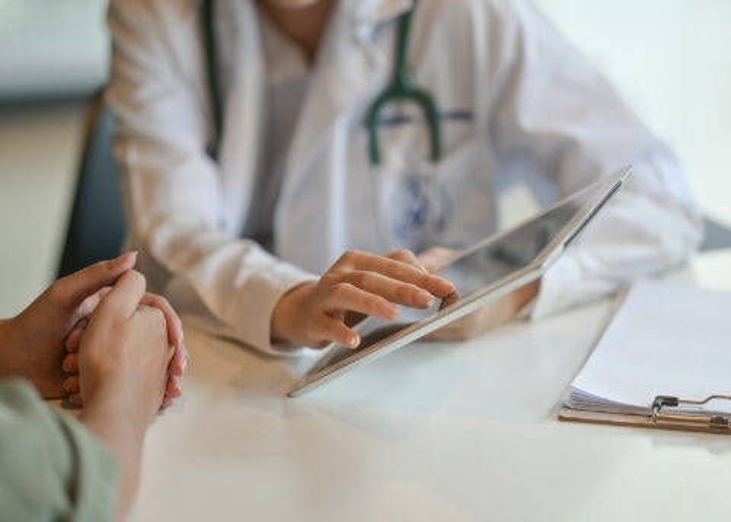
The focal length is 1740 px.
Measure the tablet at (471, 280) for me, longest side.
It's about 9.1 in long.

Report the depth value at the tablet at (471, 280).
Its depth is about 40.2 in.

